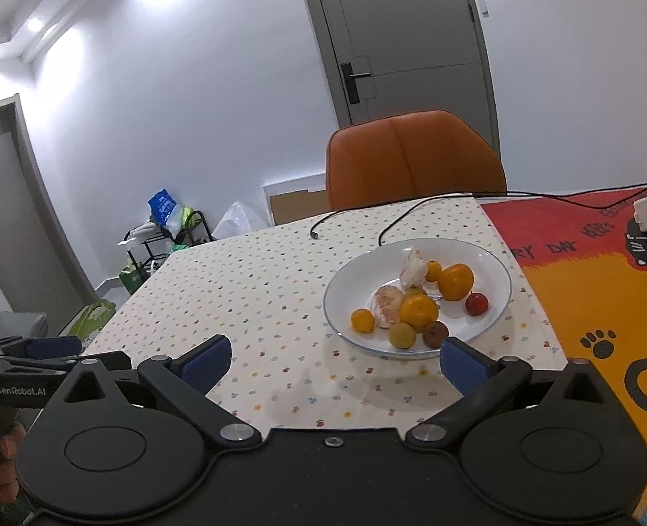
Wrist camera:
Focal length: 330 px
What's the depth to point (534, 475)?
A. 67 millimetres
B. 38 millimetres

B. 38 millimetres

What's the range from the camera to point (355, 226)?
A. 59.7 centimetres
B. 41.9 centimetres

A. 59.7 centimetres

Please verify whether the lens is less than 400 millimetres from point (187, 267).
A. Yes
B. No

B. No

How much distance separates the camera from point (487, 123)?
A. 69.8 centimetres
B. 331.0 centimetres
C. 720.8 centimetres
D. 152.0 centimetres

D. 152.0 centimetres

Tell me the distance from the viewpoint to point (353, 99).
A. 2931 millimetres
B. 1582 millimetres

B. 1582 millimetres

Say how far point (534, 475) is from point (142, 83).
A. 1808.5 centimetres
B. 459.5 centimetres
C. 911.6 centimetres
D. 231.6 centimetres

D. 231.6 centimetres

